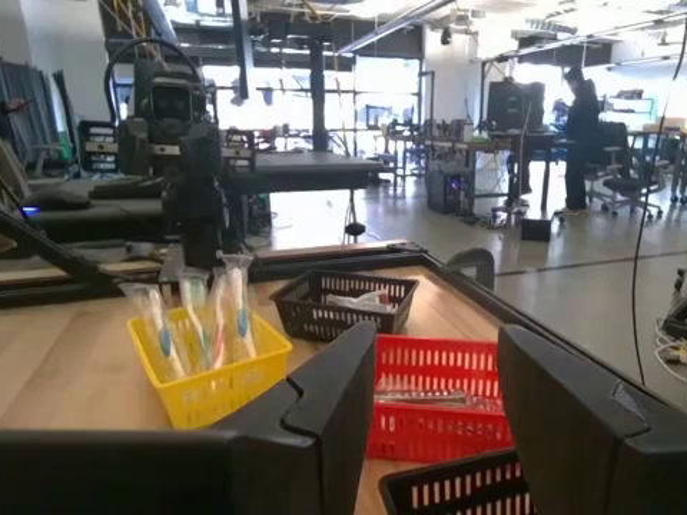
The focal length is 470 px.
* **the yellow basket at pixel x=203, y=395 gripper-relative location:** 17.3cm to the left; 18.0cm down; 21.9cm forward.
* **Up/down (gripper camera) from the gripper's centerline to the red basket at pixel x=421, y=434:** Down.
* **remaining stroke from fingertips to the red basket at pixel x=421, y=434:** 18.1cm.
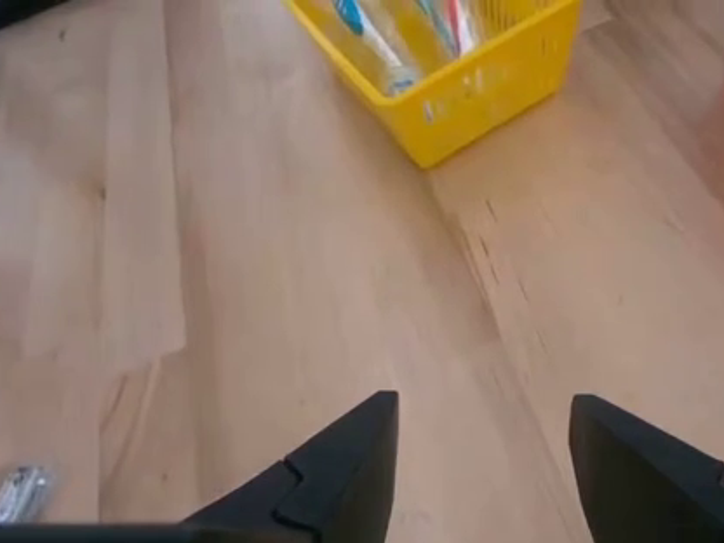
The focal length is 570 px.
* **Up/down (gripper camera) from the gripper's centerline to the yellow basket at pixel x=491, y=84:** Up.
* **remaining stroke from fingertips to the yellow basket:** 18.9cm.
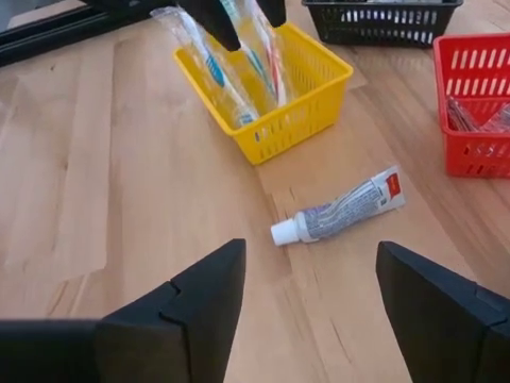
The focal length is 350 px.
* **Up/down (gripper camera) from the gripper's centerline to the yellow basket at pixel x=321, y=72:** Up.
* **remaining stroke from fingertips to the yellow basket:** 23.6cm.
